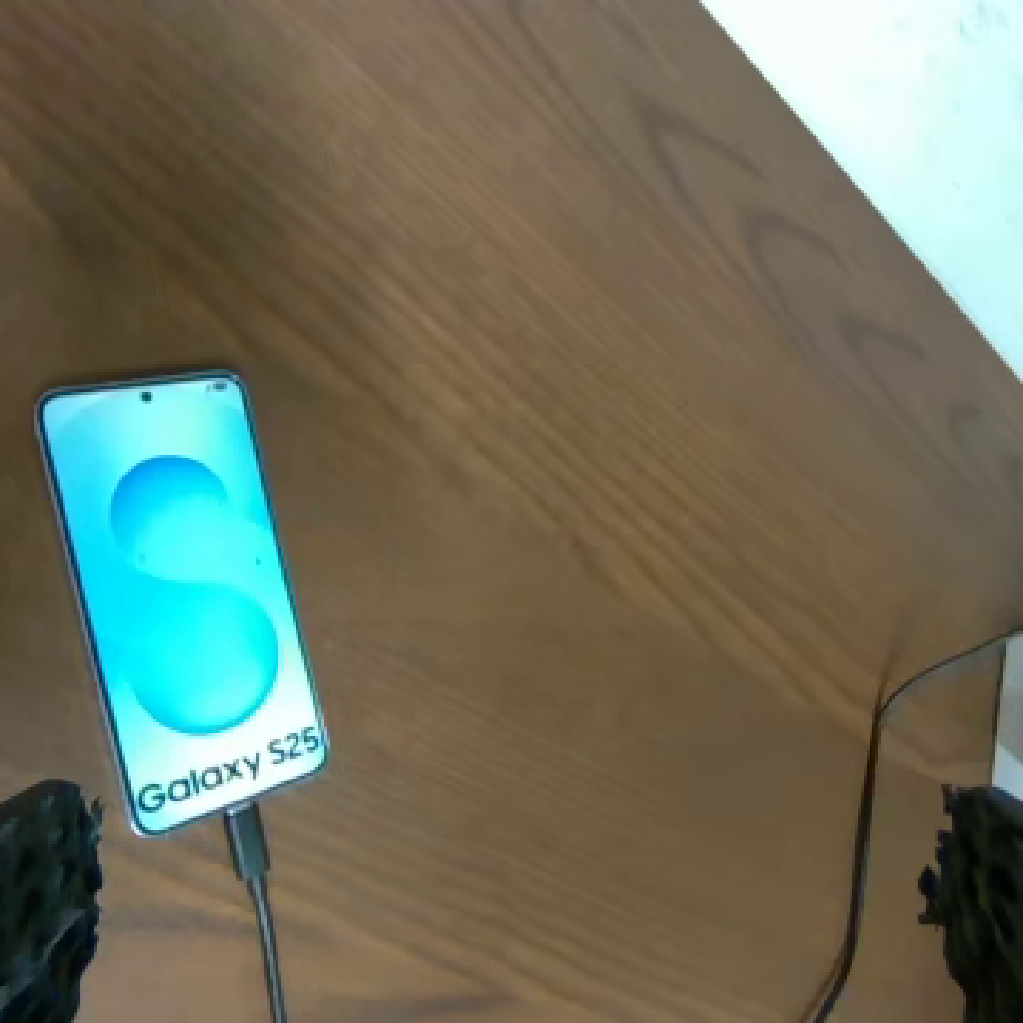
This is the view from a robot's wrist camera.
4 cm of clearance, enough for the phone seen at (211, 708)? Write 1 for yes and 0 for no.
0
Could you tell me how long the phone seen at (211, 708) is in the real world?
14 cm
